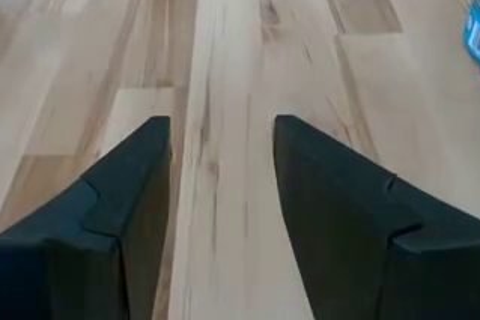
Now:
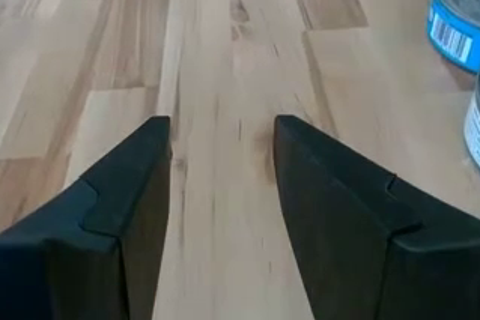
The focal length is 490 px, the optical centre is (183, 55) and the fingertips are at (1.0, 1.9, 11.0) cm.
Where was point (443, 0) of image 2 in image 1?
out of view
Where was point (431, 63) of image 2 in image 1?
[469, 73]
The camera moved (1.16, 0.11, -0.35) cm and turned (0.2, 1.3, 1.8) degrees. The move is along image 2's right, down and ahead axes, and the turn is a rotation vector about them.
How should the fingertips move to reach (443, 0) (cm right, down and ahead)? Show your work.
In image 1: out of view, so can't triangulate
Depth ~ 26.9 cm
Right of the camera ~ 14.4 cm
Down from the camera ~ -3.1 cm
Offset = (right, down, depth) - fingertips = (14.4, -3.1, 26.9) - (1.0, 1.9, 11.0) = (13.4, -5.0, 15.9) cm
Between the fingers? no
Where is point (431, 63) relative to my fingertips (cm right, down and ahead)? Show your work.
In image 1: (469, 73)
Lens distortion: small
Corrected for the turn = (469, 73) rotated by (-0.2, -1.3, -1.8) degrees = (455, 66)
Parallax in x = 455 - 431 = 24 px
Pixels from centre = 455 - 183 = 272 px
Depth = (focal length * move right - pixels from centre * move ahead) / parallax = (490 * 1.16 - 272 * (-0.35)) / 24 = (568.4 - (-95.2)) / 24 = 663.6 / 24 = 27.7 cm
Right of the camera = (x - centre x) * depth / focal length = (431 - 183) * 27.7 / 490 = 14.0 cm
Down from the camera = (y - centre y) * depth / focal length = (63 - 55) * 27.7 / 490 = 0.5 cm
Offset = (right, down, depth) - fingertips = (14.0, 0.5, 27.7) - (1.0, 1.9, 11.0) = (13.0, -1.4, 16.7) cm
Between the fingers? no
